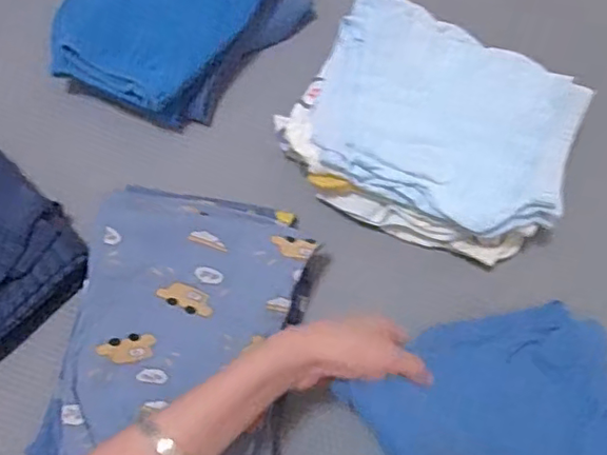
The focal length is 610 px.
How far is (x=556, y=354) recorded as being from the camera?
0.514 meters

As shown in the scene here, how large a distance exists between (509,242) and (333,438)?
0.245 metres

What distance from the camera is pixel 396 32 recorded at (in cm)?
59.9

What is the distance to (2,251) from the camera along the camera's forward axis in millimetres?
527

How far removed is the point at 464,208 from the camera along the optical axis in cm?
54.3

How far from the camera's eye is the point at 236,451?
1.556 feet

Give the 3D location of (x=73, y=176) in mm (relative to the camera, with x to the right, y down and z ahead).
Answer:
(-250, -55, 662)

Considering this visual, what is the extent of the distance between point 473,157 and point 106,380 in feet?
1.232

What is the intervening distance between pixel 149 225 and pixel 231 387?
0.202 m

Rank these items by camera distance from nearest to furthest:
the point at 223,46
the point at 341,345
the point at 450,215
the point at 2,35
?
the point at 341,345 < the point at 450,215 < the point at 223,46 < the point at 2,35

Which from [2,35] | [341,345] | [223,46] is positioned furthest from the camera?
[2,35]

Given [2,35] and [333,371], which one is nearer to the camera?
[333,371]

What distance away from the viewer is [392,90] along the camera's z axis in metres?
0.591

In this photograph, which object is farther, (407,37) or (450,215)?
(407,37)

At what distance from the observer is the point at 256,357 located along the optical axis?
38.3 cm

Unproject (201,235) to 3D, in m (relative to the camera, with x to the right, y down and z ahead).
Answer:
(-0.087, 0.007, 0.521)

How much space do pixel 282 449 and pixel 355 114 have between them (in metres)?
0.313

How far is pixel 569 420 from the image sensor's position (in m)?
0.493

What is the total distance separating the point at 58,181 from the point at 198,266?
9.34 inches

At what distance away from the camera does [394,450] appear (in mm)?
418

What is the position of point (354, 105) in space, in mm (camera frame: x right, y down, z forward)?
(48, -114, 585)

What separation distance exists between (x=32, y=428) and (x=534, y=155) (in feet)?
1.683
